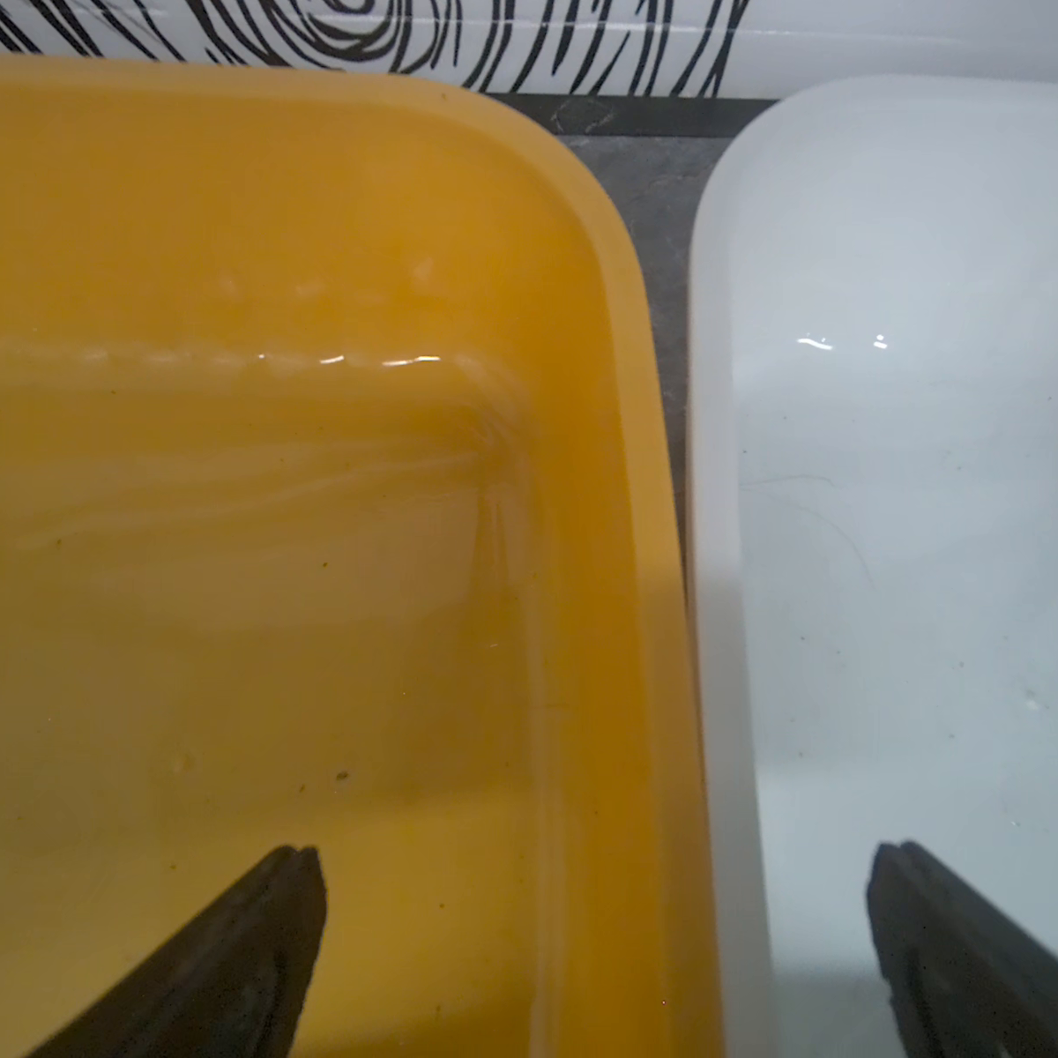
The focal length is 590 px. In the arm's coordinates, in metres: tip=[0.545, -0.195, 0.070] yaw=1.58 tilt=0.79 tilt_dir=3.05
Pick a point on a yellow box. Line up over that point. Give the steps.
Yellow box: pixel (116, 183)
Going straight down, the gripper lands at: (570, 824)
Gap right in the image ≈ -0.104 m
Gap up in the image ≈ 0.125 m
Image right, in the arm's axes = (cos(yaw), sin(yaw)) = (cos(1.58), sin(1.58)) = (-0.009, 1.000)
Image up, in the arm's axes = (-sin(yaw), cos(yaw)) = (-1.000, -0.009)
Move = gap right × image right + gap up × image up = -0.104 × (-0.009, 1.000) + 0.125 × (-1.000, -0.009) = (-0.124, -0.105) m
Goal = tip + move = (0.545, -0.195) + (-0.124, -0.105) = (0.421, -0.300) m
Length of the move = √((-0.124)² + (-0.105)²) = 0.162 m
Lined up already (within 0.02 m)? 0.162 ≥ 0.02, so no
